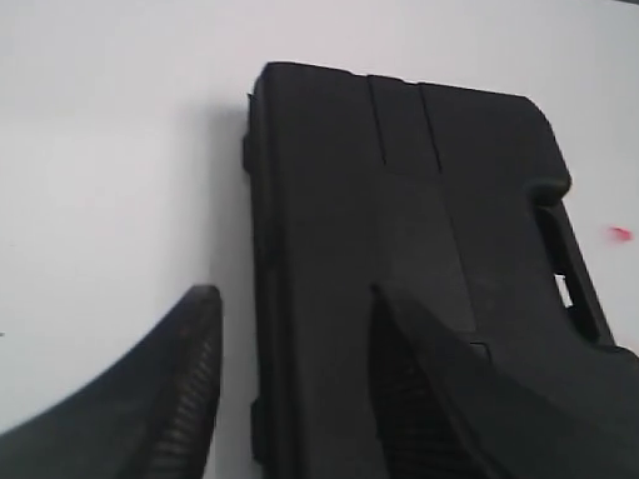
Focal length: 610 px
The depth at pixel (145, 220) is 37.2 cm.
Pixel (176, 155) appears at a camera distance of 40.1 cm.
In camera coordinates, pixel (305, 379) has a depth of 29.7 cm.
Of pixel (505, 53) and pixel (290, 203), nearest the camera position is pixel (290, 203).
The distance from the camera to pixel (144, 113) is 40.9 cm.
Relative to the camera, pixel (160, 350) sits at a depth of 8.9 cm.
Pixel (505, 53) lies at a distance from pixel (305, 379) of about 39.3 cm.
